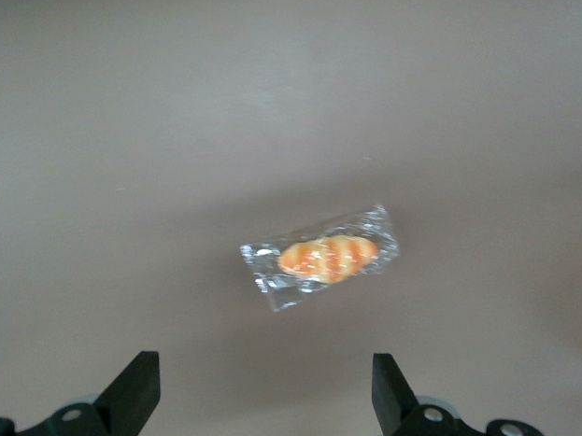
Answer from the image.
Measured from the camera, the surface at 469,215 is 20 in away.
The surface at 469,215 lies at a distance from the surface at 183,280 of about 16 in.
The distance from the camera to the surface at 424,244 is 20 in.
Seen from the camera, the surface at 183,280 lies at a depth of 20 in.
